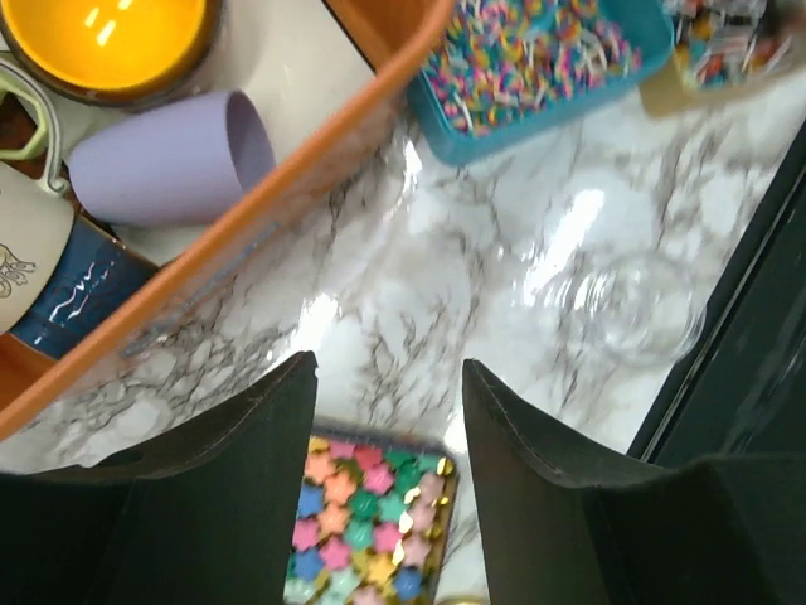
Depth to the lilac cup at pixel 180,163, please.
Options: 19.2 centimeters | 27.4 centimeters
27.4 centimeters
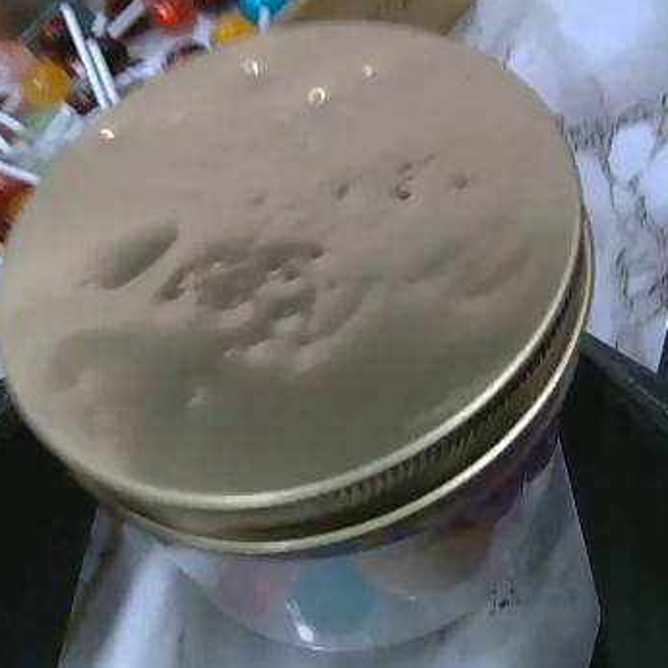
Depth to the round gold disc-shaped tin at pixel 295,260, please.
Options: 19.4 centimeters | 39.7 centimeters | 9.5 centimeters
9.5 centimeters
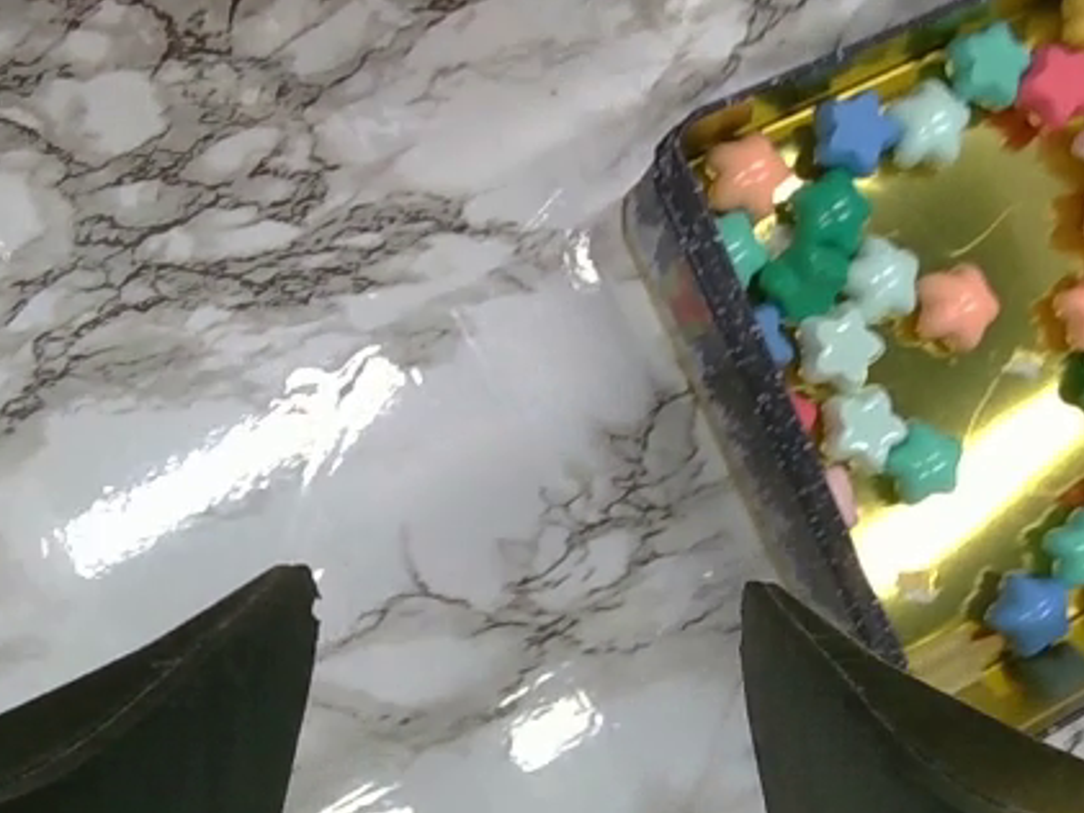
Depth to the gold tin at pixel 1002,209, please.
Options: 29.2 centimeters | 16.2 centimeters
29.2 centimeters
